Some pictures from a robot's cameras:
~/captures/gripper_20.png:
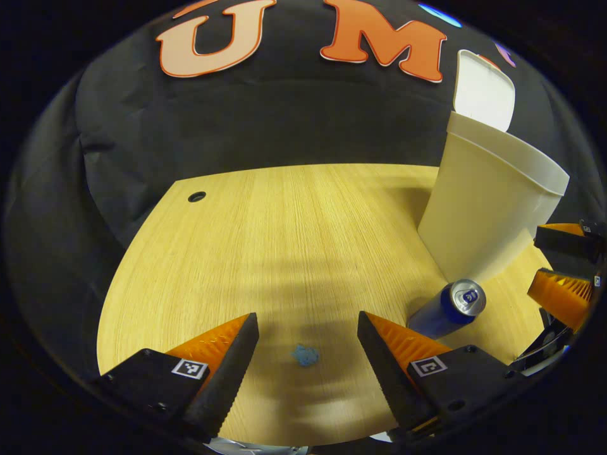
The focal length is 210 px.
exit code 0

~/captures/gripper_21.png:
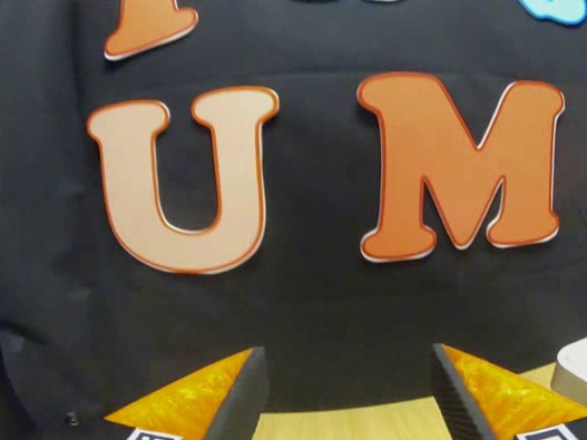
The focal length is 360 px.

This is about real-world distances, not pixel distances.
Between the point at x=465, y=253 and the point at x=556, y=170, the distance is 0.250 metres.
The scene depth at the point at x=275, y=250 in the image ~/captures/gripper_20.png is 0.326 metres.
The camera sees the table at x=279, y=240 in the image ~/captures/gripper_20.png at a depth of 0.344 metres.
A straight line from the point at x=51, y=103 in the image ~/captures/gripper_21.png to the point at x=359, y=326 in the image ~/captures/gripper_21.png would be 0.696 metres long.
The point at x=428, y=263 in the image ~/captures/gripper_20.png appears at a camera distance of 0.299 metres.
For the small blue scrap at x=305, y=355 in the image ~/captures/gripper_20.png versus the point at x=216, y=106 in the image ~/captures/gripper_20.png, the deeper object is the point at x=216, y=106 in the image ~/captures/gripper_20.png.
